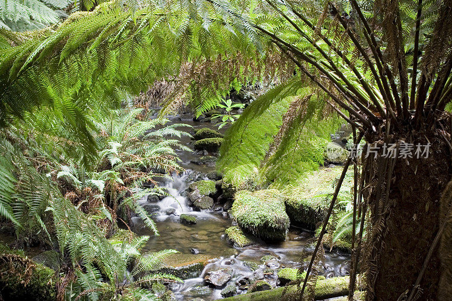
[request] Tell me the width of the mossy log seen at (320, 291) in the real world.
[reply] 0.6 ft
[request] Out of the mossy log seen at (320, 291) and the fern stem seen at (328, 216), which one is the farther away?
[reply] the mossy log
